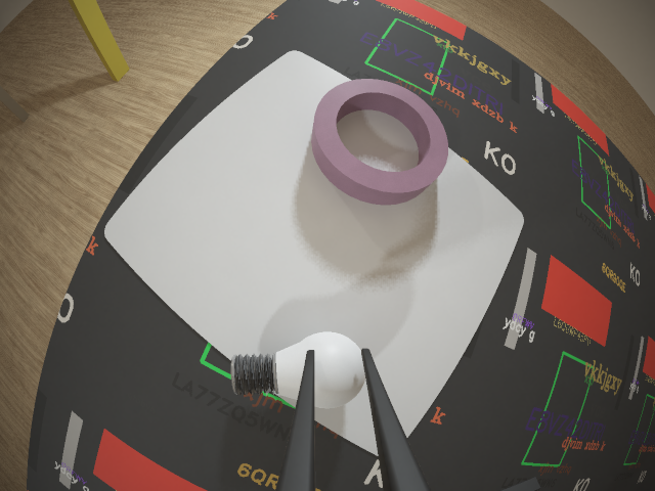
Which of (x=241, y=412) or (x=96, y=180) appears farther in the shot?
(x=96, y=180)

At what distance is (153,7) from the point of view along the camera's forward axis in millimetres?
1266

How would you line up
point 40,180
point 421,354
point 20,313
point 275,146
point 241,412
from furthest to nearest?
point 40,180, point 20,313, point 275,146, point 421,354, point 241,412

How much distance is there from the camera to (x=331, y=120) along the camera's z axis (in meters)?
0.205

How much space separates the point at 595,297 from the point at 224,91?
44.6 centimetres

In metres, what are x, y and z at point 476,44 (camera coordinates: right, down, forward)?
(0.204, -0.276, 0.301)

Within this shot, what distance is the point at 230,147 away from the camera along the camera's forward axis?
0.215 m

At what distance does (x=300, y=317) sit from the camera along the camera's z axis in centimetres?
19.3

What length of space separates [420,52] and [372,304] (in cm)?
28.2

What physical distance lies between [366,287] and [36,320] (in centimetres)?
145.0

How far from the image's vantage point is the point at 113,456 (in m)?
0.146

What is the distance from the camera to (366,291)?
0.203 metres

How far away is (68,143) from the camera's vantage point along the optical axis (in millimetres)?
990

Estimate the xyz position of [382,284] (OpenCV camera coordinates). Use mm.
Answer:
(39, 28, 205)

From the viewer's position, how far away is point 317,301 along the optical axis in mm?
197

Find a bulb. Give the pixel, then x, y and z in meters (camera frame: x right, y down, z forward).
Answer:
(288, 367), at (-0.021, 0.066, 0.149)

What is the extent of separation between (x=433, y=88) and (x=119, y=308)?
0.348m

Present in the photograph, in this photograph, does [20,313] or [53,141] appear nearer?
[20,313]
